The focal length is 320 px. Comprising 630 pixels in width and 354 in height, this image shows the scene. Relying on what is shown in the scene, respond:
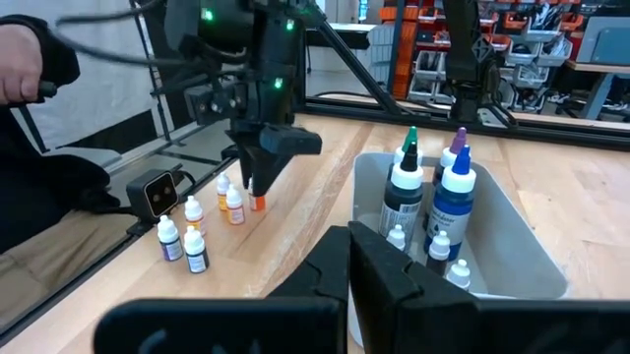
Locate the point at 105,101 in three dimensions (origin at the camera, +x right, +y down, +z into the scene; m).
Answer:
(-1.418, -0.521, 2.120)

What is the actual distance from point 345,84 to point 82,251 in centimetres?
347.0

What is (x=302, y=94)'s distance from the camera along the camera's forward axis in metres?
0.708

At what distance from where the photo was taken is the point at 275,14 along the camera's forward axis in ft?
0.975

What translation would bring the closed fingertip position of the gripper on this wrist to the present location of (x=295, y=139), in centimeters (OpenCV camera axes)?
(-3.0, -5.6, 18.7)

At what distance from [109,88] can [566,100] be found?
3.028 meters

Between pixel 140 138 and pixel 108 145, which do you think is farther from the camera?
pixel 140 138

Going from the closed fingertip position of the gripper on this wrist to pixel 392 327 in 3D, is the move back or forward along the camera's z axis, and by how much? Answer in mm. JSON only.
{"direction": "back", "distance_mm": 47}

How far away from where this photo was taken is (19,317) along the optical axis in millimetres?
263

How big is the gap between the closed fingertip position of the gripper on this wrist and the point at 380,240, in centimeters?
2.3

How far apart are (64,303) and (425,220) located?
1.152 feet

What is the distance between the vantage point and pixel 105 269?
0.306 meters

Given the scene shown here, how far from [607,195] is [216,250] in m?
0.517

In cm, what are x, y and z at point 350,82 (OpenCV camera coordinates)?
(39.5, -112.2, 367.4)

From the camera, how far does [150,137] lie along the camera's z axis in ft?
8.160

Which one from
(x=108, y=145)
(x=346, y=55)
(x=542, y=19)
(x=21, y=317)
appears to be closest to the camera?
(x=21, y=317)

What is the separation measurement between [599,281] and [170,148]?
2.628 m

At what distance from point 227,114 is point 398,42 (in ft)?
7.799

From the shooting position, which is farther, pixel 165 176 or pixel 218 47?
pixel 165 176

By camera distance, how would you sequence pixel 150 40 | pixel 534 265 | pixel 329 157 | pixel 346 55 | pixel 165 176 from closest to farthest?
pixel 534 265, pixel 165 176, pixel 329 157, pixel 346 55, pixel 150 40

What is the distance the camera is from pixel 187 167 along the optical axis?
2224 millimetres

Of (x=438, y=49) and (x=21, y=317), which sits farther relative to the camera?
(x=438, y=49)

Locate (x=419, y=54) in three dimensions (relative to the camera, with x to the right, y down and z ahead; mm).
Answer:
(701, -847, 2152)

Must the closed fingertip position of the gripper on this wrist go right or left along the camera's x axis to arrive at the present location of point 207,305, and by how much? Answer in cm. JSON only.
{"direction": "left", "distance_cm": 2.3}

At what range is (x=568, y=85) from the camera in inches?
78.30

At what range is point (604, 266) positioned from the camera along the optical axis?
1.033 feet

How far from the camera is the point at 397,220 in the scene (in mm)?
297
